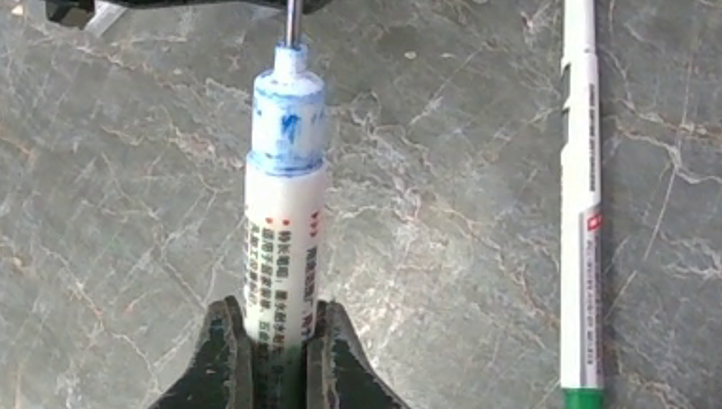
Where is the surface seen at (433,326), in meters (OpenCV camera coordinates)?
(0.021, 0.036, 0.242)

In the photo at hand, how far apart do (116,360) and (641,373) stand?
0.566 ft

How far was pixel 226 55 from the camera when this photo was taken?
0.294m

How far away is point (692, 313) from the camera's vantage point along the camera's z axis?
0.711ft

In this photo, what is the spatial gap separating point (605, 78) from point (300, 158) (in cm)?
15.7

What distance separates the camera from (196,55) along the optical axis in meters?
0.300

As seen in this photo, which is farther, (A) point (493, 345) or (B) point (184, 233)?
(B) point (184, 233)

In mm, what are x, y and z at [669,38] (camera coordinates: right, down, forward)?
(85, -46, 235)

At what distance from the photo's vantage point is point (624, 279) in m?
0.225

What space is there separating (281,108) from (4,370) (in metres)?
0.249

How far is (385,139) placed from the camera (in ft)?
0.859

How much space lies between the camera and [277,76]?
0.103 metres

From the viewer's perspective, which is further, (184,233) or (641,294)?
(184,233)

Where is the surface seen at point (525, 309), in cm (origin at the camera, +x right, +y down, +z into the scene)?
(4.6, 3.0, 23.3)

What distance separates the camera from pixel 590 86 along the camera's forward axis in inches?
9.11

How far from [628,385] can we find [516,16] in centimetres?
11.3

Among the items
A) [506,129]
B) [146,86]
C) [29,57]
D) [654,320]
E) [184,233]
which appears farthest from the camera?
[29,57]

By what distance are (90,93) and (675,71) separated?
210 millimetres

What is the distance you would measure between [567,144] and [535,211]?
0.021m

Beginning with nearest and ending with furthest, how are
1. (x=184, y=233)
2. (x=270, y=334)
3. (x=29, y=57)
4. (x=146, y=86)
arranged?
(x=270, y=334), (x=184, y=233), (x=146, y=86), (x=29, y=57)

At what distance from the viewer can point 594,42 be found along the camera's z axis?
0.782 ft

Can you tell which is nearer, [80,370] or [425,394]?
[425,394]

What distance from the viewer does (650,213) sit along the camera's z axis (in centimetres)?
22.7
